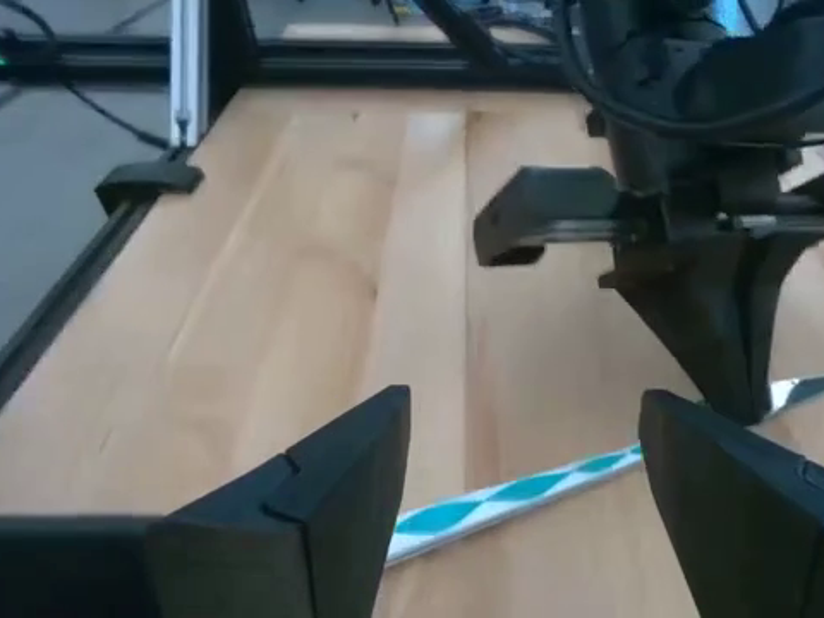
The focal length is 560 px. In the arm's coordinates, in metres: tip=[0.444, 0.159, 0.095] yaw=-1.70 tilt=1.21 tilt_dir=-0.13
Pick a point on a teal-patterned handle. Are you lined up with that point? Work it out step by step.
Teal-patterned handle: at (507, 498)
Spot straight below the gripper: (513, 616)
Error right in the image ≈ -0.002 m
Error up in the image ≈ 0.038 m
Image right, in the arm's axes = (cos(yaw), sin(yaw)) = (cos(-1.70), sin(-1.70)) = (-0.129, -0.992)
Image up, in the arm's axes = (-sin(yaw), cos(yaw)) = (0.992, -0.129)
Move = error right * image right + error up * image up = -0.002 * (-0.129, -0.992) + 0.038 * (0.992, -0.129) = (0.038, -0.003) m
New position = tip + move = (0.444, 0.159) + (0.038, -0.003) = (0.482, 0.156) m
Length of the move = sqrt(0.038^2 + (-0.003)^2) = 0.038 m
Lined up (within 0.02 m)? 0.038 >= 0.02, so no
